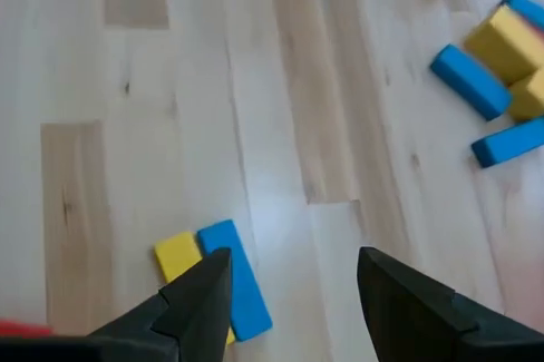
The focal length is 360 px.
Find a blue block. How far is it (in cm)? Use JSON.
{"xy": [456, 67], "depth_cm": 31.4}
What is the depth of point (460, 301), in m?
0.071
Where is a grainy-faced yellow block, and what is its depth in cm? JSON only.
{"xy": [537, 90], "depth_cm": 30.9}
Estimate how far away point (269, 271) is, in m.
0.251
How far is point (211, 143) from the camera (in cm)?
26.2
